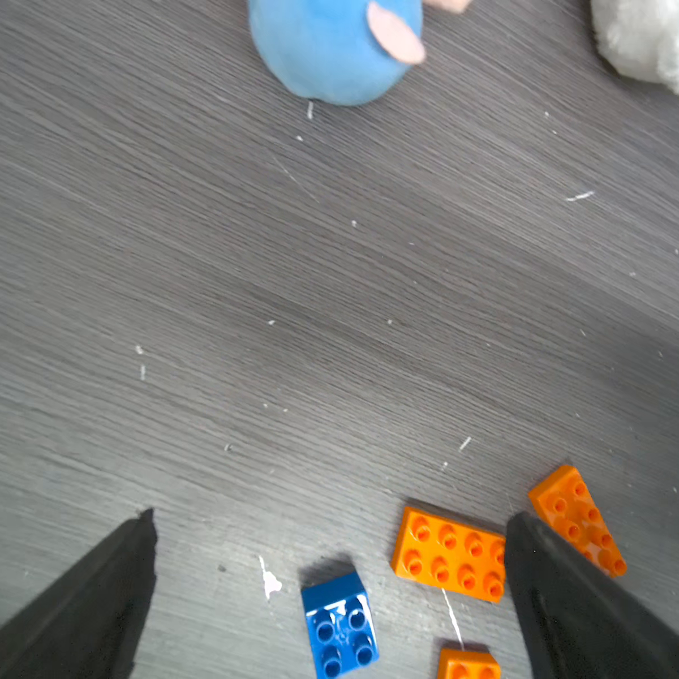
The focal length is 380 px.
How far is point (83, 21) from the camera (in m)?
0.203
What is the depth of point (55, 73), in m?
0.198
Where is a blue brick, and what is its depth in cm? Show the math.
Pixel: (338, 624)
Endpoints: (308, 632), (371, 619)
Span in the image = sqrt((371 - 308)**2 + (632 - 619)**2) = 64 px
Physical span ~ 3.0 cm
Depth = focal length * physical span / span in the image = 380 * 3.0 / 64 = 17.8 cm
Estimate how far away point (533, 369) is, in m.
0.236
